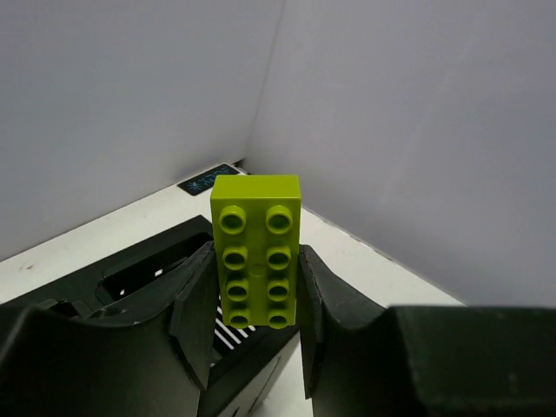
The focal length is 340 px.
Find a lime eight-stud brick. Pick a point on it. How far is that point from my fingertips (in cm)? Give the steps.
Where the fingertips would meet: at (259, 250), depth ≈ 14.9 cm
Lime eight-stud brick: at (255, 208), depth ≈ 12.2 cm
Forward = object depth - fingertip depth = 12.2 - 14.9 = -2.7 cm
Right of the fingertips ≈ 0.0 cm
Down from the fingertips ≈ -1.8 cm
Total distance = sqrt(forward^2 + right^2 + down^2) = sqrt((-2.7)^2 + 0.0^2 + (-1.8)^2) = 3.2 cm
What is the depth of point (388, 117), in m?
0.46
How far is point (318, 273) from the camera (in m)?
0.11
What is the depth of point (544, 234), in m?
0.42
